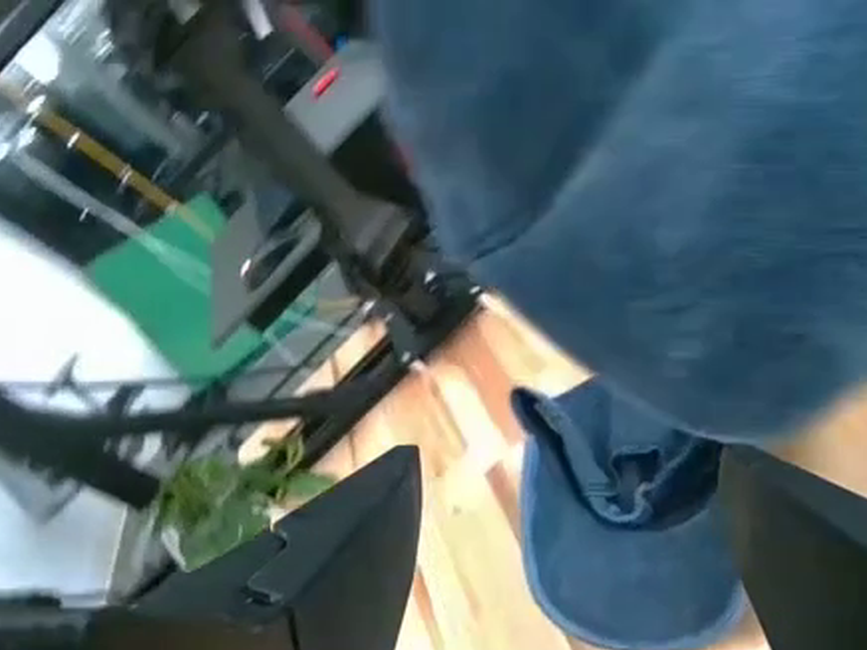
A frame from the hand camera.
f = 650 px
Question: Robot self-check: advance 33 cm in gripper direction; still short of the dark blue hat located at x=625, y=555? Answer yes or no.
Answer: no

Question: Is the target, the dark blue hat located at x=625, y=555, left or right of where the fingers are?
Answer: right

